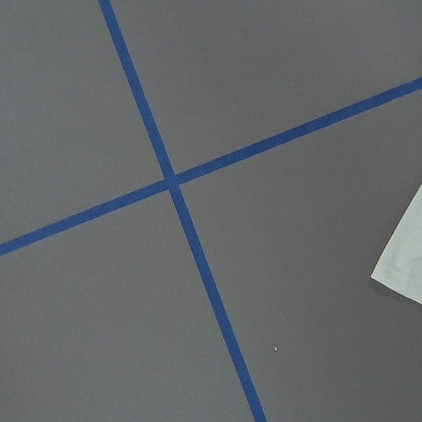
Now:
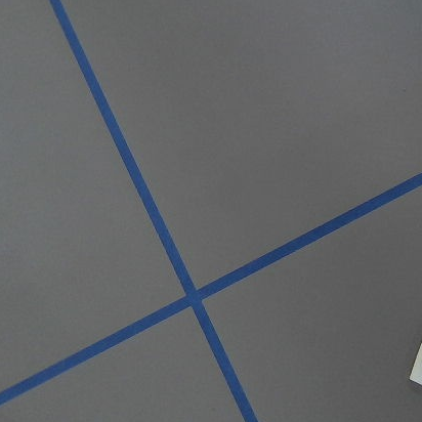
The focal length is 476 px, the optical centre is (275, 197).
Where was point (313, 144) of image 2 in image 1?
[305, 43]
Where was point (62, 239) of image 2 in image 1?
[47, 112]
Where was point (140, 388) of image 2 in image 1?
[113, 262]
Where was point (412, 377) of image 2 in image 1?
[373, 275]
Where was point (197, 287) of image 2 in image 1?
[175, 172]
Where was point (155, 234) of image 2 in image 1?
[139, 116]
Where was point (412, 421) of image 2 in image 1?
[368, 316]
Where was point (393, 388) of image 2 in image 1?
[354, 284]
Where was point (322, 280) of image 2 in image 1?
[298, 177]
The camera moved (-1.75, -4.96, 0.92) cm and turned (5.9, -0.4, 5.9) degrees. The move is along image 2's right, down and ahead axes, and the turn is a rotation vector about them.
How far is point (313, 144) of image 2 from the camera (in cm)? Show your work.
Same point in image 1: (305, 43)
Lens distortion: small
With the camera's turn undone = (305, 43) rotated by (-5.9, 0.4, -5.9) degrees = (294, 93)
Disparity in y = 93 - 144 = -51 px
Pixels from centre = 93 - 197 = -104 px
Depth = (focal length × move down - pixels from centre × move ahead) / disparity = (476 × (-4.96) - (-104) × 0.92) / (-51) = (-2360.96 - (-95.68)) / (-51) = -2265.28 / (-51) = 44.4 cm
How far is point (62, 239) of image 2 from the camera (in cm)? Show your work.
Same point in image 1: (47, 112)
Lens distortion: small
With the camera's turn undone = (47, 112) rotated by (-5.9, 0.4, -5.9) degrees = (48, 185)
Disparity in y = 185 - 239 = -54 px
Pixels from centre = 185 - 197 = -12 px
Depth = (focal length × move down - pixels from centre × move ahead) / disparity = (476 × (-4.96) - (-12) × 0.92) / (-54) = (-2360.96 - (-11.04)) / (-54) = -2349.92 / (-54) = 43.5 cm
